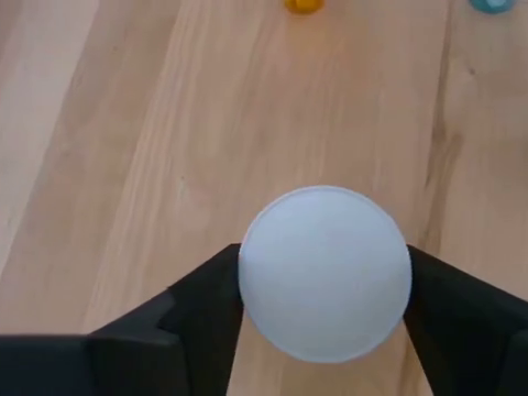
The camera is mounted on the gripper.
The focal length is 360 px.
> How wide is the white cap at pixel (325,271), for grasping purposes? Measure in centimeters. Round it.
about 4 centimeters
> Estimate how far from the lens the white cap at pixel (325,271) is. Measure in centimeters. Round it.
about 9 centimeters
